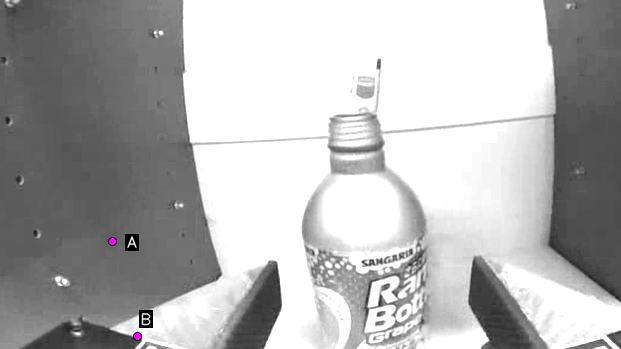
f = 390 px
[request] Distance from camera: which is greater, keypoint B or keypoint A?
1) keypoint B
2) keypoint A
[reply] 2)
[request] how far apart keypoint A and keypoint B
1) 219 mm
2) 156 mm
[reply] 2)
